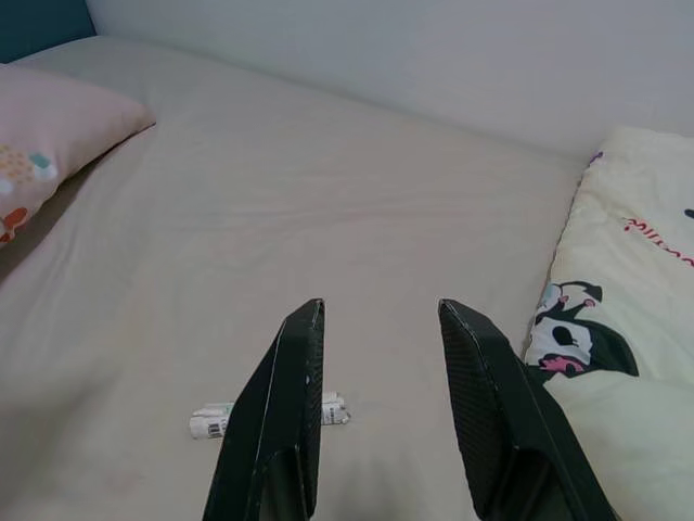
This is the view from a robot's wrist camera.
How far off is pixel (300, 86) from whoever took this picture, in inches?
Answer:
around 36.3 in
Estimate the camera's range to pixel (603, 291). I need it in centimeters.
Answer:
around 46.6 cm
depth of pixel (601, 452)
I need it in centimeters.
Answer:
around 35.2 cm
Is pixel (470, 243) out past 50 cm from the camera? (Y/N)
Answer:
Y
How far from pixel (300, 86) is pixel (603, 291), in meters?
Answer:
around 0.707 m
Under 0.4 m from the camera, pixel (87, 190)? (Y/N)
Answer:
N
